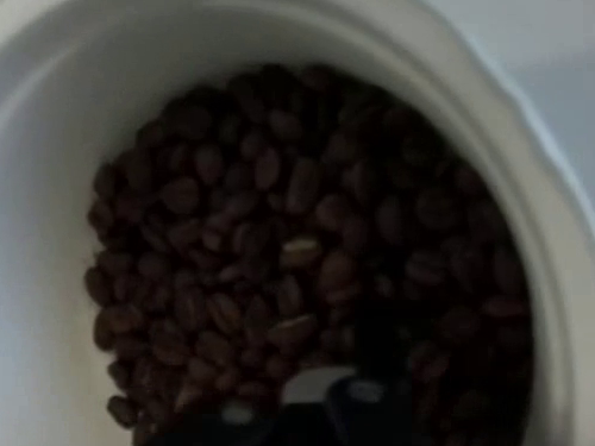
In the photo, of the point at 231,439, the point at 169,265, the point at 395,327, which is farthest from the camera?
the point at 169,265

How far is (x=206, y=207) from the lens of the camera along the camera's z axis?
179 millimetres

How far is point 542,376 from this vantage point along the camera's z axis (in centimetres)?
13.2

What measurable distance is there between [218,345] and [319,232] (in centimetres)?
3.2

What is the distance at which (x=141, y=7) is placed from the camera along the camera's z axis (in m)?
0.153

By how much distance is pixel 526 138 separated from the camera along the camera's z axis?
0.406 ft

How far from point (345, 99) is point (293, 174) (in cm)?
1.7

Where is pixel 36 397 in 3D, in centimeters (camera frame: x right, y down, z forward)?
(-5.7, 3.8, 19.0)

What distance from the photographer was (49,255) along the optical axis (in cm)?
19.1

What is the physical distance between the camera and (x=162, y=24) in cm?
15.8

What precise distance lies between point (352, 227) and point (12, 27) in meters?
0.070

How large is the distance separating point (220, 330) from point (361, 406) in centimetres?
6.0

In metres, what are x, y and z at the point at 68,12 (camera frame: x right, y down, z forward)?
(-0.039, -0.036, 0.152)

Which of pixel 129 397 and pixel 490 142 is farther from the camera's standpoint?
pixel 129 397

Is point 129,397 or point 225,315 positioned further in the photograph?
point 129,397

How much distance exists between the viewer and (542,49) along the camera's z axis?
0.570ft

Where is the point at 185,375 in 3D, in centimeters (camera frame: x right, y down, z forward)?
(-2.4, 3.2, 18.3)

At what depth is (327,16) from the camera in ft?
0.452

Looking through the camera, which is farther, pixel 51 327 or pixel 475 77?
pixel 51 327

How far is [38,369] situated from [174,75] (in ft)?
0.235

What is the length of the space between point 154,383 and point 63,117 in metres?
0.059

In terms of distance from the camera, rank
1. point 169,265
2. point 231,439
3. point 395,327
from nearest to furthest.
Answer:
1. point 231,439
2. point 395,327
3. point 169,265

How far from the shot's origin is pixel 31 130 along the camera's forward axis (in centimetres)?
17.5
